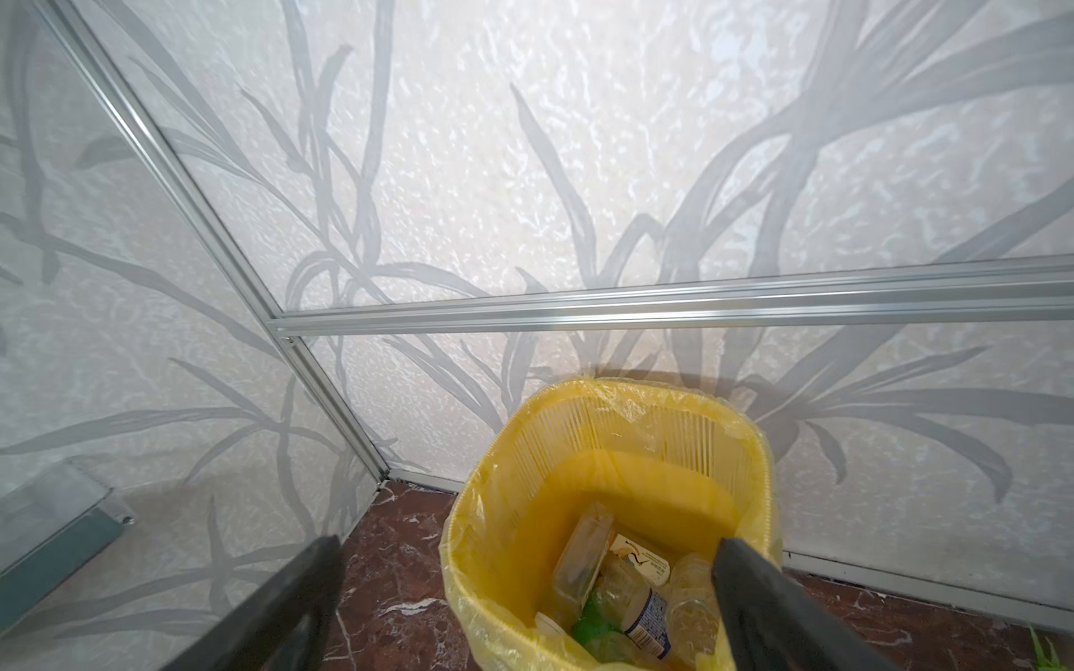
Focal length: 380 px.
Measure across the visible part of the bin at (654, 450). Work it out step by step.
Physical span: about 28.5 cm
Edges: (447, 598), (753, 425)
Span in pixels = sqrt((753 - 447)^2 + (598 - 425)^2) = 352 px
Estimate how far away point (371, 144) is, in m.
0.429
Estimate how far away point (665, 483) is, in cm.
45.0
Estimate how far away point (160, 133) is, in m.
0.545
